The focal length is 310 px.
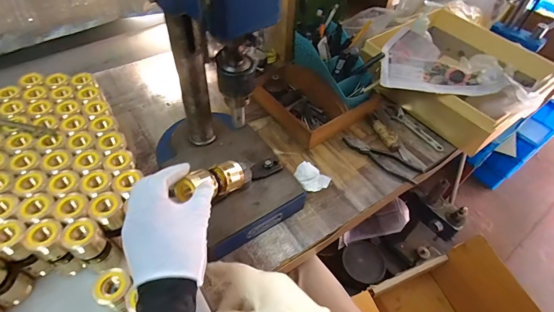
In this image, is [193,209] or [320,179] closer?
[193,209]

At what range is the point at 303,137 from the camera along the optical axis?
23.82 inches

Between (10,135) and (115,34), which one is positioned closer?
(10,135)

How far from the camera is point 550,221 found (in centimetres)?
136.1

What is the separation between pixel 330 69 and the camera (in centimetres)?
60.7

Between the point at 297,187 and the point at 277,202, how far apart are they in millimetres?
42

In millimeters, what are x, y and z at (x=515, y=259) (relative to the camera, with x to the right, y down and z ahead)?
(1023, 445, 1344)

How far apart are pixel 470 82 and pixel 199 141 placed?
1.652 ft

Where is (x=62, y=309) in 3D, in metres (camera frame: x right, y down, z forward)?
(-0.281, 0.201, 0.411)

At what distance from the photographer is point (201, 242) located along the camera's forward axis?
318 millimetres

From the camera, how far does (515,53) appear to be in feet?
2.298

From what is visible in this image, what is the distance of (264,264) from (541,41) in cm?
116.1

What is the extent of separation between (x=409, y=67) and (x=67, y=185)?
0.609m

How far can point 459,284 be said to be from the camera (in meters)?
0.818

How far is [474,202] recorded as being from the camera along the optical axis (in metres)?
1.418

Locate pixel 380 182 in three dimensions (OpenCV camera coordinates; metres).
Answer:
(0.187, 0.048, 0.566)

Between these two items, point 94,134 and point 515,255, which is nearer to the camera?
point 94,134

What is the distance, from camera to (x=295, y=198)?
19.39 inches

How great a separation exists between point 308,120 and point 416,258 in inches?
31.35

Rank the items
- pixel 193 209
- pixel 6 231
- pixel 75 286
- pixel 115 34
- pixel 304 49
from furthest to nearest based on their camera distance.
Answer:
pixel 115 34 > pixel 304 49 > pixel 75 286 > pixel 6 231 > pixel 193 209

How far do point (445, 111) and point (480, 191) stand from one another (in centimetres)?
108.8

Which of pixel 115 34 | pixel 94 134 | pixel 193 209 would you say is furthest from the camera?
pixel 115 34

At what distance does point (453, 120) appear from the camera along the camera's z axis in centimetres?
60.5
